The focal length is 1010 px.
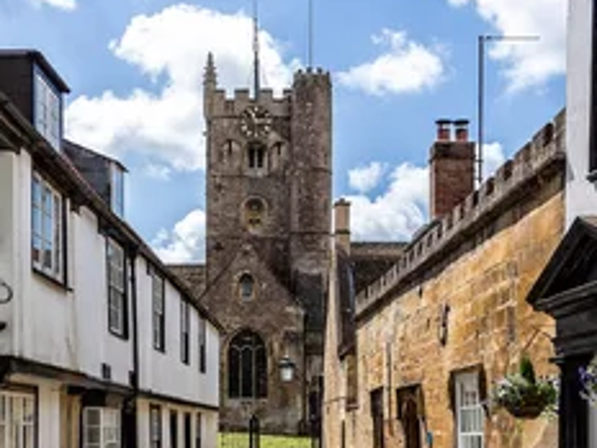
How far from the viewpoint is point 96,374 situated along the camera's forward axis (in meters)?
16.0

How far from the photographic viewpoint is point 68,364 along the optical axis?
1428 centimetres

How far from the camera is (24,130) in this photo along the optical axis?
12.0 metres

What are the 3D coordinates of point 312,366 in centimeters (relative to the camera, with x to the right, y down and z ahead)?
(76, 786, 5515)

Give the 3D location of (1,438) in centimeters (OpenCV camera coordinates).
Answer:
(-352, 254, 1164)

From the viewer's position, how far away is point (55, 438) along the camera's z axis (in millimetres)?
13410

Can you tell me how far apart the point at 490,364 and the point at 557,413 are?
2061 millimetres

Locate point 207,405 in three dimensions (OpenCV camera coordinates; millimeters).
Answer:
(-2786, 5531, 30370)

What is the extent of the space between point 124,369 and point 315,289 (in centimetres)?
4435

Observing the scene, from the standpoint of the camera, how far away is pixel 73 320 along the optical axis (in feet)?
47.8

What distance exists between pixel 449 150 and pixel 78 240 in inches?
293

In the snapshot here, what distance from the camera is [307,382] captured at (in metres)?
55.2

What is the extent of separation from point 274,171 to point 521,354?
190ft

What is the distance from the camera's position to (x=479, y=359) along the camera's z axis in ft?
37.8

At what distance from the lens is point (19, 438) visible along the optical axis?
1230 cm

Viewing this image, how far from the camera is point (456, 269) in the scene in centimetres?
1293

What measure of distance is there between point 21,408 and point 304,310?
46.5 metres

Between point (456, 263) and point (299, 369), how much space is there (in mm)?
42279
